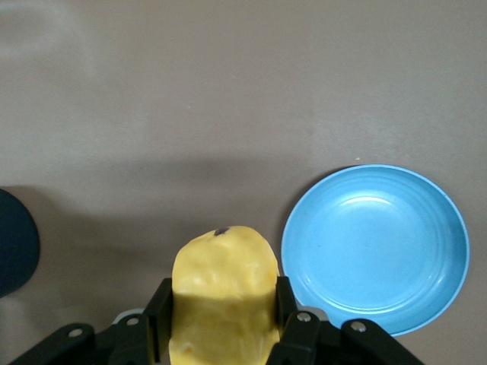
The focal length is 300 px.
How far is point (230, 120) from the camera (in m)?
0.355
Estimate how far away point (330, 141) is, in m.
0.341
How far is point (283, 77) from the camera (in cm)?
34.1
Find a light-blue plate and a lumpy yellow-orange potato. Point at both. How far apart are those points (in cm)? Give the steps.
Light-blue plate: at (376, 250), depth ≈ 34.0 cm
Lumpy yellow-orange potato: at (225, 271), depth ≈ 13.2 cm
Difference in the image plane ≈ 16.5 cm
Depth difference = 34.0 − 13.2 = 20.8 cm
Straight-line distance = √(difference in the image plane² + depth difference²) = √(16.5² + 20.8²) = 26.5 cm
